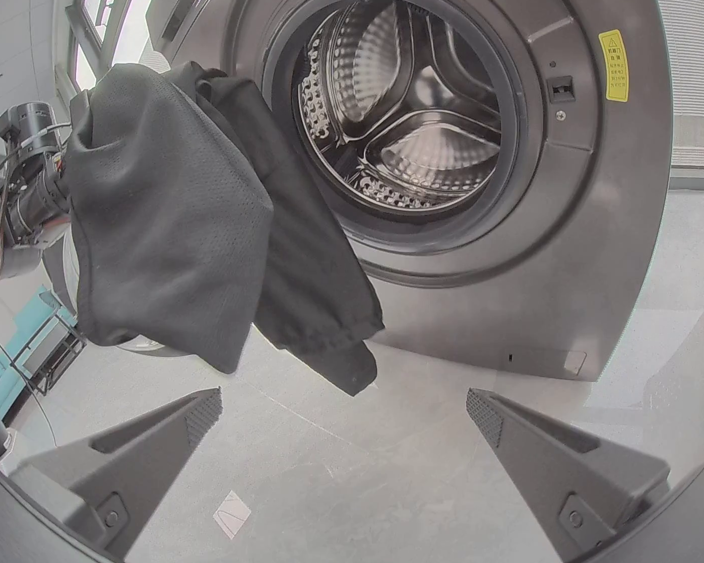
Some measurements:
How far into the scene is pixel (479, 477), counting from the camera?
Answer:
about 346 mm
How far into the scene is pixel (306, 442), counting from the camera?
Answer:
about 511 mm
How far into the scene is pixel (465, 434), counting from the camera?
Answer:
about 409 mm
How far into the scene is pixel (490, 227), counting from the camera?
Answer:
about 274 mm
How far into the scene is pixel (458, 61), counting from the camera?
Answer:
about 352 mm
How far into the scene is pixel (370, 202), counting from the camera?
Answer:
about 423 mm
